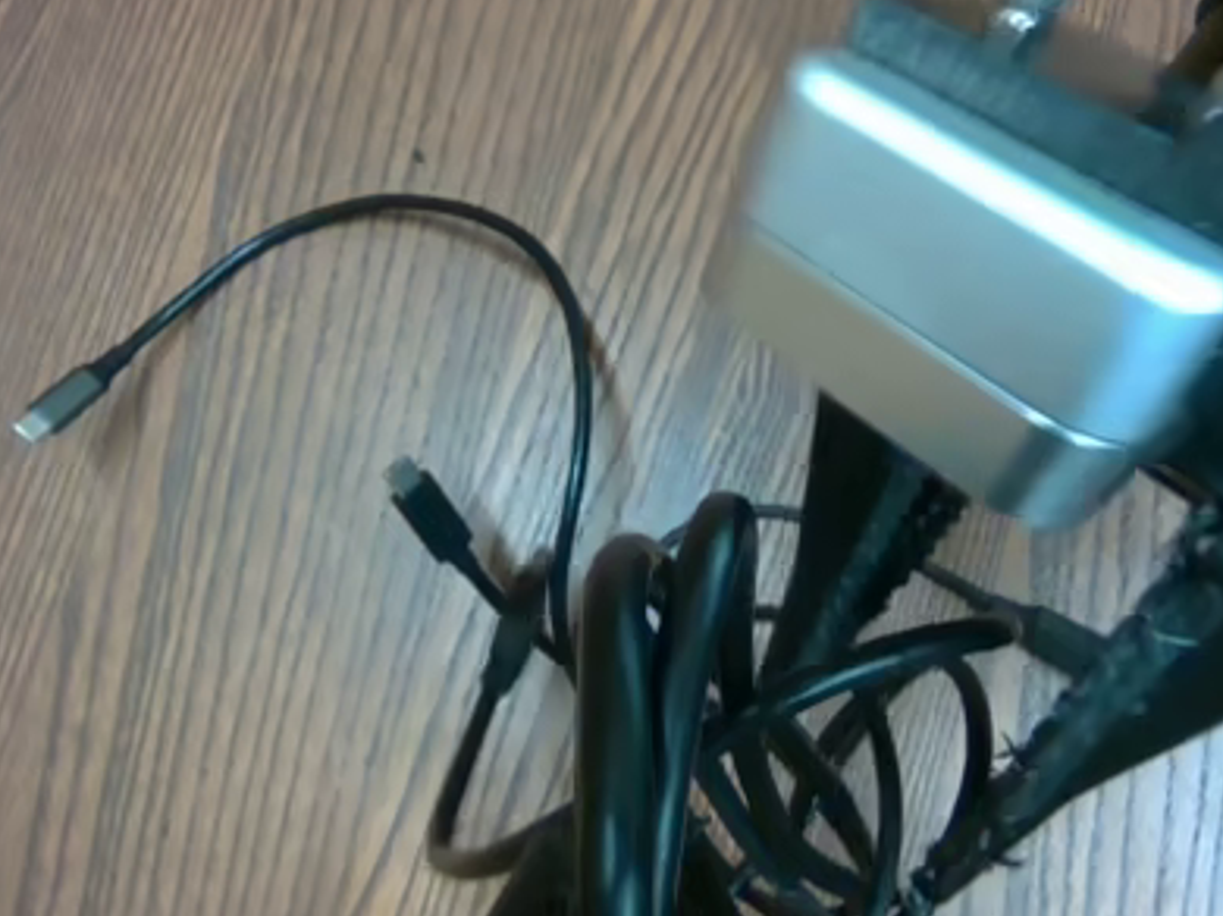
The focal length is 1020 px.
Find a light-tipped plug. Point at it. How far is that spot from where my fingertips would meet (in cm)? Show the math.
Where the fingertips would meet: pixel (625, 889), depth ~ 9.5 cm
Light-tipped plug: pixel (73, 396), depth ~ 33.1 cm
Ahead = object depth - fingertip depth = 33.1 - 9.5 = 23.6 cm
Right of the fingertips ~ -18.3 cm
Down from the fingertips ~ -7.7 cm
Straight-line distance = sqrt(ahead**2 + right**2 + down**2) = sqrt(23.6**2 + (-18.3)**2 + (-7.7)**2) = 30.8 cm
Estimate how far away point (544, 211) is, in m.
0.333
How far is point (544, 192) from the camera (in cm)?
33.4
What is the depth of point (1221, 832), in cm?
29.2
